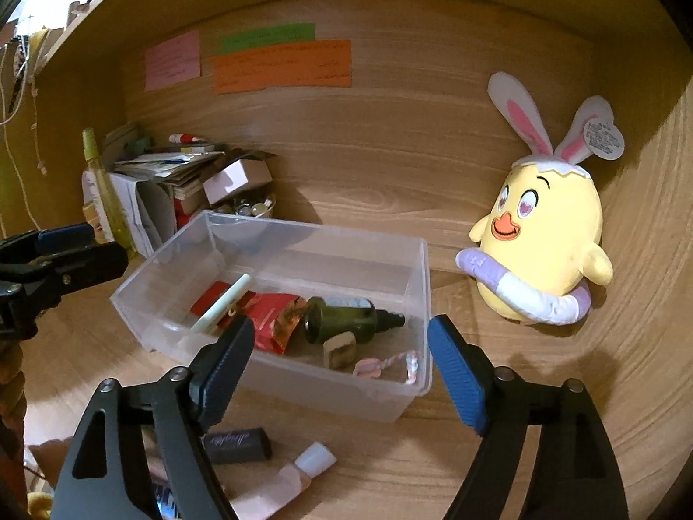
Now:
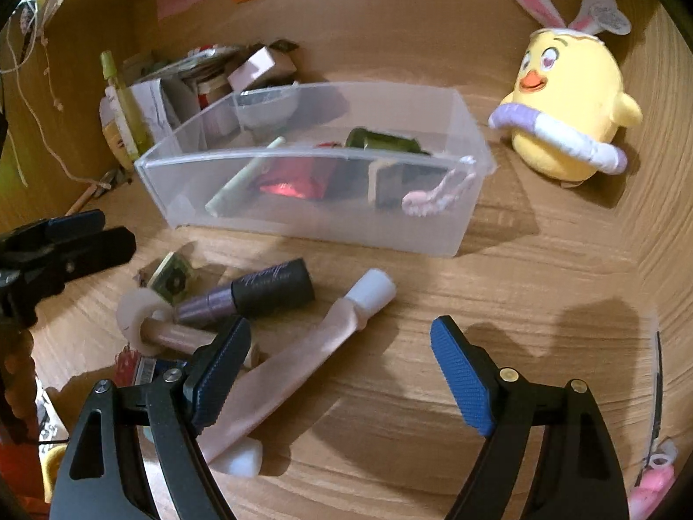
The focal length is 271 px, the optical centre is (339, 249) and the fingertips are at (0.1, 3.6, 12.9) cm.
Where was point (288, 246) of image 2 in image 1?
[248, 398]
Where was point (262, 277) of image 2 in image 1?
[229, 443]
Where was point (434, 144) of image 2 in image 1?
[390, 300]
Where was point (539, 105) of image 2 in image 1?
[507, 261]
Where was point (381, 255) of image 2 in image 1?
[329, 418]
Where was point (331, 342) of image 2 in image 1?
[282, 498]
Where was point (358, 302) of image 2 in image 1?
[303, 469]
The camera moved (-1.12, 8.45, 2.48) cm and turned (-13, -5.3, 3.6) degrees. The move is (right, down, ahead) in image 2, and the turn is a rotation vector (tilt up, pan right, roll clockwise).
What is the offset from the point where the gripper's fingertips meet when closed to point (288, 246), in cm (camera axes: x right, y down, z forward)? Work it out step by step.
Match in image 1: (248, 398)
Lens distortion: too large to triangulate
Estimated depth ≈ 19.6 cm
Right of the camera = (x - centre x) · depth / focal length = (288 - 339) · 19.6 / 271 = -3.7 cm
Down from the camera = (y - centre y) · depth / focal length = (246 - 249) · 19.6 / 271 = -0.2 cm
Offset = (right, down, depth) - fingertips = (-3.7, -0.2, 19.6) - (0.1, 3.6, 12.9) = (-3.8, -3.8, 6.7) cm
Between the fingers? no
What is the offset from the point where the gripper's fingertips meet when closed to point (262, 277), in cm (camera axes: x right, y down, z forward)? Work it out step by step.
Match in image 1: (229, 443)
Lens distortion: too large to triangulate
Estimated depth ≈ 14.5 cm
Right of the camera = (x - centre x) · depth / focal length = (262 - 339) · 14.5 / 271 = -4.1 cm
Down from the camera = (y - centre y) · depth / focal length = (277 - 249) · 14.5 / 271 = 1.5 cm
Offset = (right, down, depth) - fingertips = (-4.1, 1.5, 14.5) - (0.1, 3.6, 12.9) = (-4.2, -2.1, 1.6) cm
Between the fingers? no
